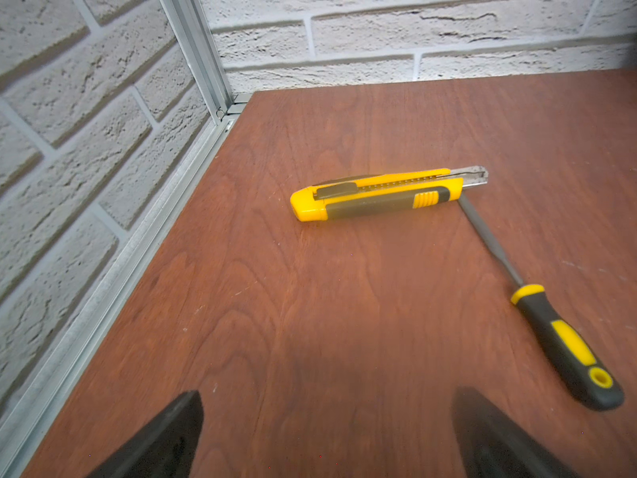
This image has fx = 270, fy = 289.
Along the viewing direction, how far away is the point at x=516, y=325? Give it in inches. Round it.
6
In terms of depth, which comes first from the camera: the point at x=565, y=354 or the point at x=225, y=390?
point at x=565, y=354
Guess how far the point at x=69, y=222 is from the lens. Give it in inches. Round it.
10
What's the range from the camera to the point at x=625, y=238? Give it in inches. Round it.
7
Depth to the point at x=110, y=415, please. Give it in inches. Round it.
7
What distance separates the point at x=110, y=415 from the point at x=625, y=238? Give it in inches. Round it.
14
